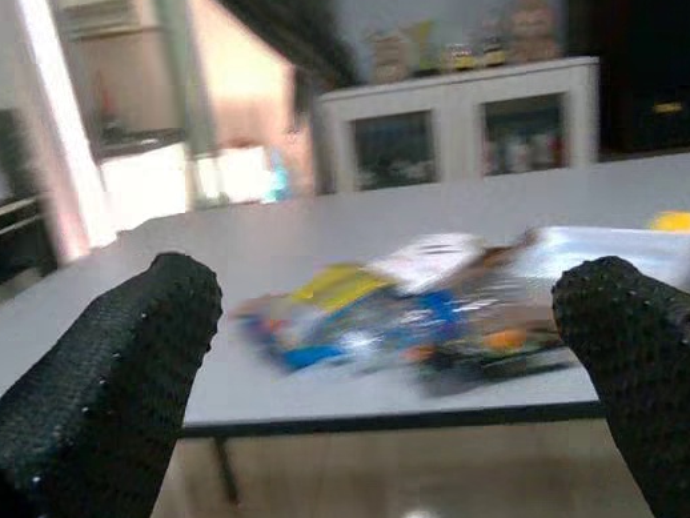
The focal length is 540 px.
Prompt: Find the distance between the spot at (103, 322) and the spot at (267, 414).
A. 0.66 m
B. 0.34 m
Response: B

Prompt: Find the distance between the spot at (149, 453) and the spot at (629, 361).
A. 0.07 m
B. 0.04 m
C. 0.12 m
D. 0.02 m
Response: A

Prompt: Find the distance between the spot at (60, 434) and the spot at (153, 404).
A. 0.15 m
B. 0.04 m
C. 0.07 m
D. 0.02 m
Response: D

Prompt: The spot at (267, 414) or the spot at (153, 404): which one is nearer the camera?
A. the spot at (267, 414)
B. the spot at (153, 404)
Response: B

